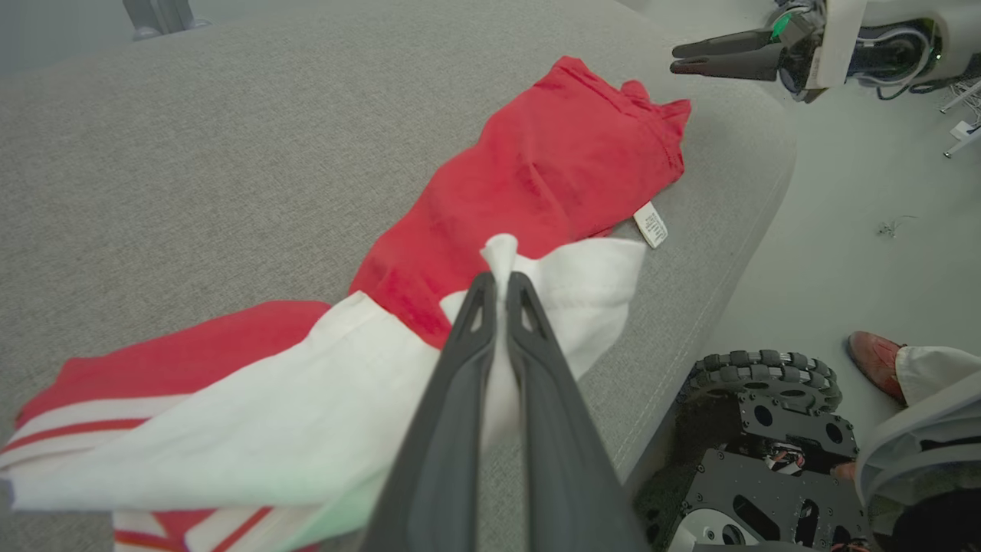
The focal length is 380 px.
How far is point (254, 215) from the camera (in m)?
0.210
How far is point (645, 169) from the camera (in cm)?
30.4
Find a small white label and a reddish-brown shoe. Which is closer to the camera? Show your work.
Small white label: pixel (652, 227), depth ≈ 29.2 cm
Reddish-brown shoe: pixel (874, 351), depth ≈ 69.3 cm
Depths: 29.2 < 69.3
Answer: small white label
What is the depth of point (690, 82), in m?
0.451
